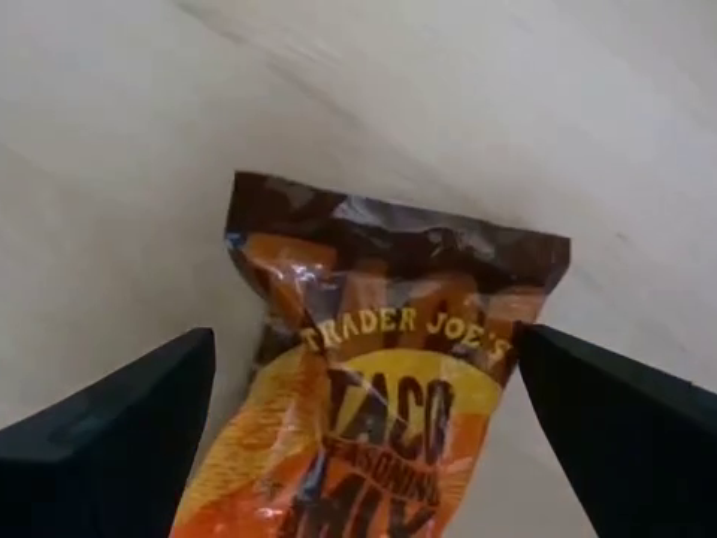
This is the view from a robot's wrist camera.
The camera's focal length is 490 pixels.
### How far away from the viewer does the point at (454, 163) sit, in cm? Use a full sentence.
The point at (454, 163) appears at a camera distance of 12.2 centimeters.

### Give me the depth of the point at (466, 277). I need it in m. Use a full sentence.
The z-distance from the camera to the point at (466, 277) is 0.104 meters.

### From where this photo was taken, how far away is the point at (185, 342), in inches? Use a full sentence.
The point at (185, 342) lies at roughly 3.6 inches from the camera.

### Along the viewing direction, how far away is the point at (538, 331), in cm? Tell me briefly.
The point at (538, 331) is at a depth of 10.5 centimeters.

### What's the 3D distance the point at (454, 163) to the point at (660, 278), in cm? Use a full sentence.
The point at (454, 163) and the point at (660, 278) are 6.5 centimeters apart.

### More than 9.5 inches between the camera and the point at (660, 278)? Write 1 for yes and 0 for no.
0

